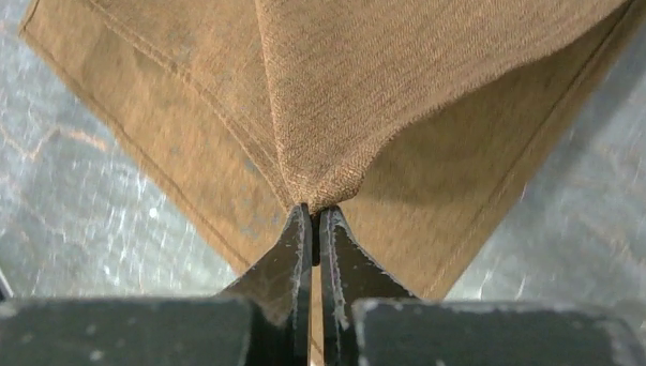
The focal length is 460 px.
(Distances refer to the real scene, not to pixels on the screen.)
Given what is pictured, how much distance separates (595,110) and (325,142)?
0.124 meters

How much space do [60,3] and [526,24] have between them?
0.415 metres

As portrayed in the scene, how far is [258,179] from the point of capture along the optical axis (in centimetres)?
29.0

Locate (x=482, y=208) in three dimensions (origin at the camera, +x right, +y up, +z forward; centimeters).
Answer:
(7.6, -1.2, 22.2)

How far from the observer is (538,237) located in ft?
0.685

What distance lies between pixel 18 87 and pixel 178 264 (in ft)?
0.920

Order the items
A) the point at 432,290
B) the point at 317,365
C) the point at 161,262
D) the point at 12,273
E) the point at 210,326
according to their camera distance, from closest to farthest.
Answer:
the point at 210,326 → the point at 317,365 → the point at 432,290 → the point at 161,262 → the point at 12,273

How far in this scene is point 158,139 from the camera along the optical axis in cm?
33.8

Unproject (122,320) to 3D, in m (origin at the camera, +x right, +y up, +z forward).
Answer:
(-0.015, -0.010, 0.034)

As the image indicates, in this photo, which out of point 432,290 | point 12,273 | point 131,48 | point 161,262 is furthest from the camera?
point 12,273

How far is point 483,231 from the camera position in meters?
0.221

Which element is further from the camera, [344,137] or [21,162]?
[21,162]

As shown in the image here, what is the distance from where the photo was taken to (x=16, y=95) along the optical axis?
44.6 centimetres

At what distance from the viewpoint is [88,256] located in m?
0.369

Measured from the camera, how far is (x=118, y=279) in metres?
0.348

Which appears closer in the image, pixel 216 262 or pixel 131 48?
pixel 216 262

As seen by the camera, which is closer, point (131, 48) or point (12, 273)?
point (131, 48)

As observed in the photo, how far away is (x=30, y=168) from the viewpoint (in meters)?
0.422

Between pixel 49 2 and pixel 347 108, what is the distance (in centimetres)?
39.9

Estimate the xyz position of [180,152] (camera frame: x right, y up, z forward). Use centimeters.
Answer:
(-10.1, 2.2, 32.6)

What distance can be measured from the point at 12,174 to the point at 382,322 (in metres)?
0.503

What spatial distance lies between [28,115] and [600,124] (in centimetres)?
46.5

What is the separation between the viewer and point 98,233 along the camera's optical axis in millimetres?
365
